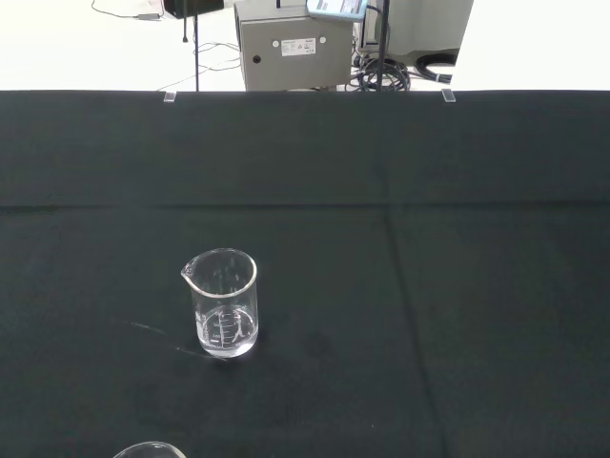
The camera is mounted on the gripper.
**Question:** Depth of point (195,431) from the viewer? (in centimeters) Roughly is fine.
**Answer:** Looks like 55 centimeters.

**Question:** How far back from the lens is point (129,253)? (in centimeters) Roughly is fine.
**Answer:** Somewhere near 72 centimeters.

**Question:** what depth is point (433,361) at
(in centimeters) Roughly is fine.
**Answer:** That's 61 centimeters.

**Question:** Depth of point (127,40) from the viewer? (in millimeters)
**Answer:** Roughly 2557 millimeters.

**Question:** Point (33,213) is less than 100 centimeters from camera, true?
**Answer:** Yes.

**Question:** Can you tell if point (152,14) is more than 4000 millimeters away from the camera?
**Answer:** No.

